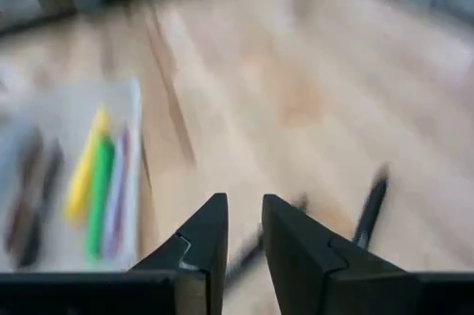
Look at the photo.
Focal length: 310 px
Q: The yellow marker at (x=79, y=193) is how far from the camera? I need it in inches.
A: 11.2 in
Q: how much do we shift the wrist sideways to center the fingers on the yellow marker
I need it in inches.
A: Left: 5.3 in
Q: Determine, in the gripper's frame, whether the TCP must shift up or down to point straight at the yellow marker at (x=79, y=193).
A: Down
